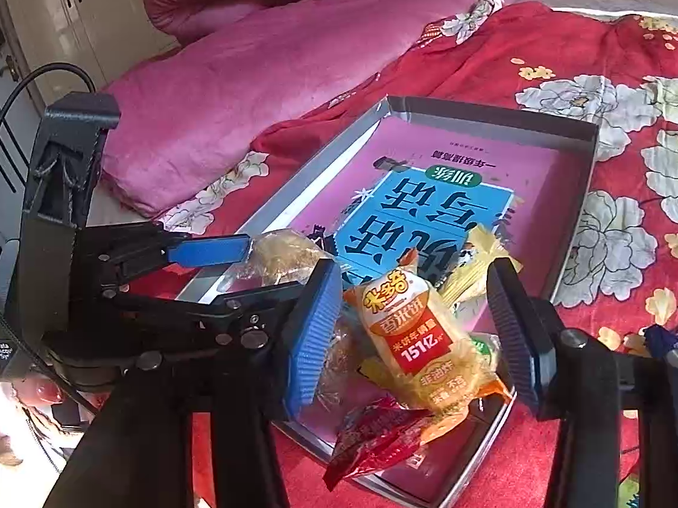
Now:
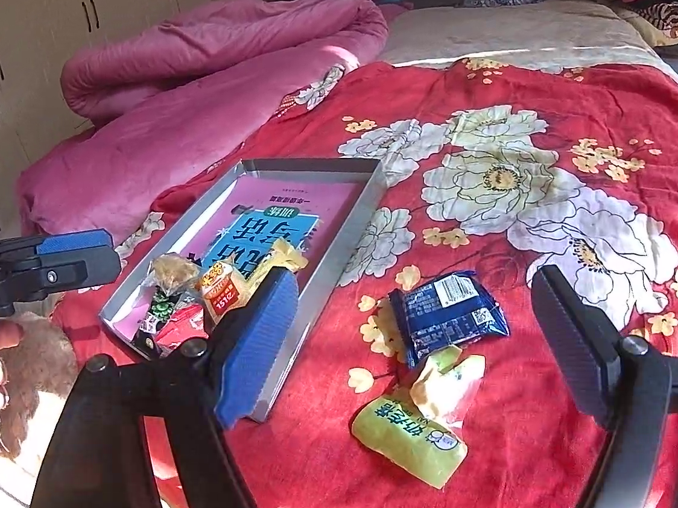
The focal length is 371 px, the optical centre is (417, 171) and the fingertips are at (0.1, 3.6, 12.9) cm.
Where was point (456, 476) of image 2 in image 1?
out of view
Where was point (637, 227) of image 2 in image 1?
out of view
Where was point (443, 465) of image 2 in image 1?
out of view
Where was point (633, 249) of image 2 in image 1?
out of view
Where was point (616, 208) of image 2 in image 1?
out of view
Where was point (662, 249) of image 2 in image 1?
out of view
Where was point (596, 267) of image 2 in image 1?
out of view
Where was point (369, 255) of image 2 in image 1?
[601, 263]
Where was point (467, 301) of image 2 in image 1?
out of view
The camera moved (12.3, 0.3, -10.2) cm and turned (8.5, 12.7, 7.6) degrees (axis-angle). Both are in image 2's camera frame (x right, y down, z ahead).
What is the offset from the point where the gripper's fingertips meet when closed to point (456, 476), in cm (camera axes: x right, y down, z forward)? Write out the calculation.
Same point in image 1: out of view, so can't triangulate
Depth by eye ≈ 15.3 cm
Right of the camera ≈ 2.2 cm
Down from the camera ≈ 16.9 cm
Offset = (right, down, depth) - fingertips = (2.2, 16.9, 15.3) - (0.1, 3.6, 12.9) = (2.1, 13.3, 2.4) cm
Between the fingers? no
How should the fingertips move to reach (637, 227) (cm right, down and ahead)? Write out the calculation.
Same point in image 1: out of view, so can't triangulate
Depth by eye ≈ 26.8 cm
Right of the camera ≈ 18.4 cm
Down from the camera ≈ 4.7 cm
Offset = (right, down, depth) - fingertips = (18.4, 4.7, 26.8) - (0.1, 3.6, 12.9) = (18.3, 1.1, 13.9) cm
Between the fingers? no
